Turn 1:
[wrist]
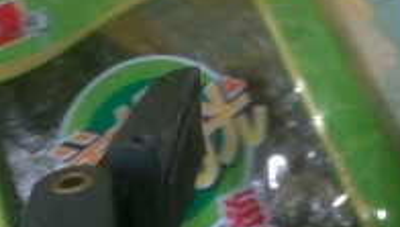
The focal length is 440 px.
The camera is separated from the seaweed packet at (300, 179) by 0.109 meters.
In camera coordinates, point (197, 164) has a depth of 0.093 meters.
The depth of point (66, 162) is 0.120 meters.
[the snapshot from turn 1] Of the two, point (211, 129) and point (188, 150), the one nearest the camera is point (188, 150).
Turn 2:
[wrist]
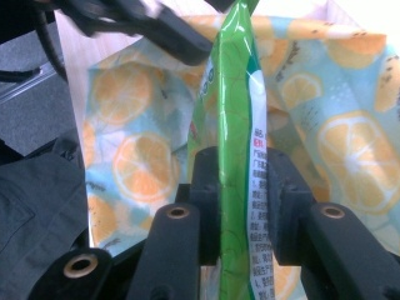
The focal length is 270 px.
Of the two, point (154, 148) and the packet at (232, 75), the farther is point (154, 148).
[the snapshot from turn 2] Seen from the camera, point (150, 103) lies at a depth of 0.207 meters.
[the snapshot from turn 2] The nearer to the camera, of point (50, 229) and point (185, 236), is point (185, 236).
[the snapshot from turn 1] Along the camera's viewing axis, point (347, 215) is 0.107 meters out.
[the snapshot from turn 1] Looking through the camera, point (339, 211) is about 0.107 meters away.
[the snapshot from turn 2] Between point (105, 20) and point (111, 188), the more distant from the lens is point (111, 188).
